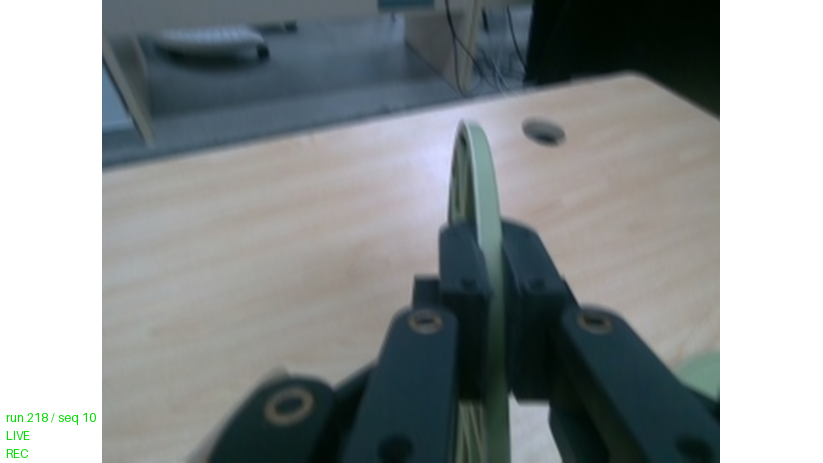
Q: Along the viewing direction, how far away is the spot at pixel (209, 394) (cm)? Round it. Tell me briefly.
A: Somewhere near 24 cm.
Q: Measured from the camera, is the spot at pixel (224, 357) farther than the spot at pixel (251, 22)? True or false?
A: False.
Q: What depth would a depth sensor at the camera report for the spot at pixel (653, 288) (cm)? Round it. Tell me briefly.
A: Looks like 31 cm.
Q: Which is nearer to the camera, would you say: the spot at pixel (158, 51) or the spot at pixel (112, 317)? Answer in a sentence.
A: That would be the spot at pixel (112, 317).
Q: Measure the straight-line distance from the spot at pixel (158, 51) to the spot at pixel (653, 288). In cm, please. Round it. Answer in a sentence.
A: It's about 207 cm.
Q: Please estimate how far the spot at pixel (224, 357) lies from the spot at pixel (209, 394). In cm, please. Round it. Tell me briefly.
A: Roughly 2 cm.
